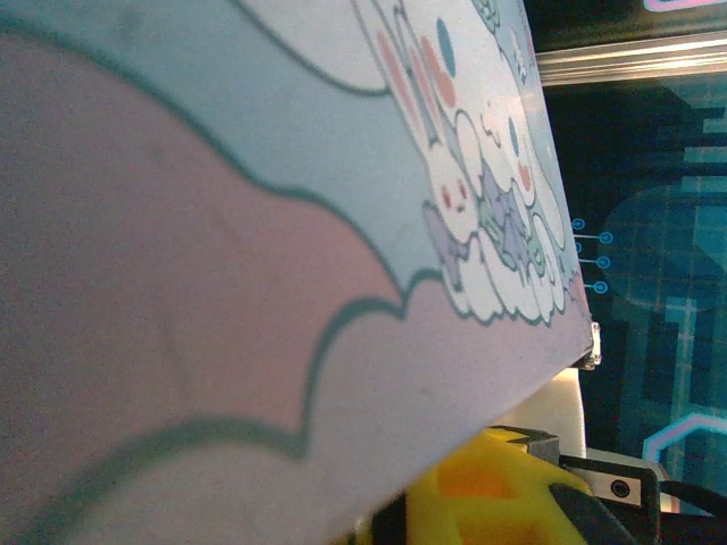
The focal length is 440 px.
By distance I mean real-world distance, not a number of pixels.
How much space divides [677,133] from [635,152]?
5.7 cm

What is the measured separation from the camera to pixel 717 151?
0.600m

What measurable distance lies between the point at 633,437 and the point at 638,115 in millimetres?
461

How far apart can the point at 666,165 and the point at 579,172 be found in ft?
0.366

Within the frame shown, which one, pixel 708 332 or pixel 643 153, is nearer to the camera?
pixel 708 332

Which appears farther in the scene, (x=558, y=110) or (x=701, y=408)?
(x=558, y=110)

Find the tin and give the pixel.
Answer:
(227, 227)

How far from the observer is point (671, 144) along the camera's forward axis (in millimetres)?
626

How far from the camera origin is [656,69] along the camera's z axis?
638mm

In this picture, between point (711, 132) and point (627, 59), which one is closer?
point (711, 132)

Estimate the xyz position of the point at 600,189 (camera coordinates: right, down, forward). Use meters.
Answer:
(0.354, -0.124, 0.656)

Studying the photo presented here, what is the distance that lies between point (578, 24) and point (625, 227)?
0.301m

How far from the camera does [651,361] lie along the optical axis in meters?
0.584

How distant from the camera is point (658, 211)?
2.022 ft

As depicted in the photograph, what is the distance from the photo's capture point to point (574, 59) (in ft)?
2.220

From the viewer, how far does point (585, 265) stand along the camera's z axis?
0.643 m

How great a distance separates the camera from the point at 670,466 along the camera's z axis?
553mm

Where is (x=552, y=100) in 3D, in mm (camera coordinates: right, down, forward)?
(308, -279, 714)
